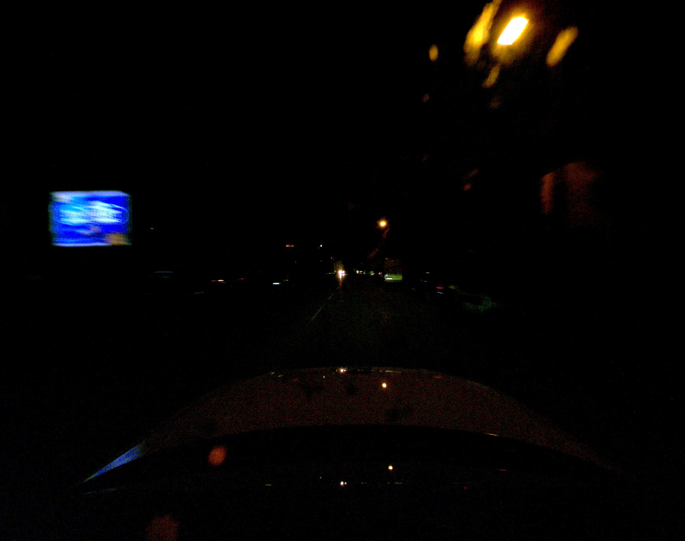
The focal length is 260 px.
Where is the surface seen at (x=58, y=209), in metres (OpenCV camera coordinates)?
(-13.73, -2.80, 12.17)

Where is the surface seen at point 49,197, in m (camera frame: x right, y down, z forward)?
(-14.81, -3.51, 12.74)

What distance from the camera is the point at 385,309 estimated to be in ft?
30.8

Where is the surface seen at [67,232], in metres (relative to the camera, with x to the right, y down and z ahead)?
(-13.31, -1.74, 12.21)

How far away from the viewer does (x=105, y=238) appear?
1215 cm

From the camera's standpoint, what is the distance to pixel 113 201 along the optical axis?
39.9 ft

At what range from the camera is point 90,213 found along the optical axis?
39.9ft

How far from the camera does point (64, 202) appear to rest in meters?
12.2

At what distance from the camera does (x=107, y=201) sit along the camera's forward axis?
12101 millimetres

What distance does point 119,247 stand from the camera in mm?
11994

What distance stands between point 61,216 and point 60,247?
1.46 meters

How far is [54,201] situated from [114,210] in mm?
2872

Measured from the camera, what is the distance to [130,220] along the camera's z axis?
12.1m

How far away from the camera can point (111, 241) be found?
12132 mm
